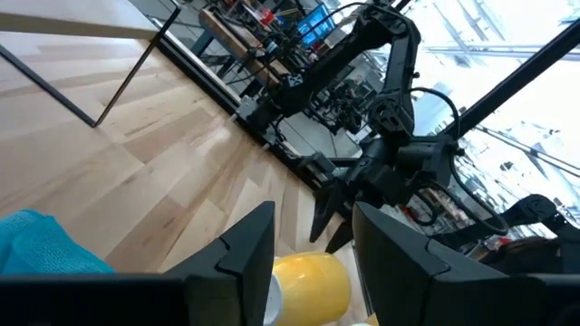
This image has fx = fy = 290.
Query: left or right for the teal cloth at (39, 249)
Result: Left
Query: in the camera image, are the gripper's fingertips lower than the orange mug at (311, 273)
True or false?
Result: False
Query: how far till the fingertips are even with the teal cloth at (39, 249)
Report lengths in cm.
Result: Approx. 7.6 centimeters
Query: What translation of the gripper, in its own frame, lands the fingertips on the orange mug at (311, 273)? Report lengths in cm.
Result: Right 1.1 centimeters, down 17.2 centimeters and forward 17.4 centimeters
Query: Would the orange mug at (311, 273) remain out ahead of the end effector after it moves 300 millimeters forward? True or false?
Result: False
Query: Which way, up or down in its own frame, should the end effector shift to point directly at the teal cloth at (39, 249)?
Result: Down
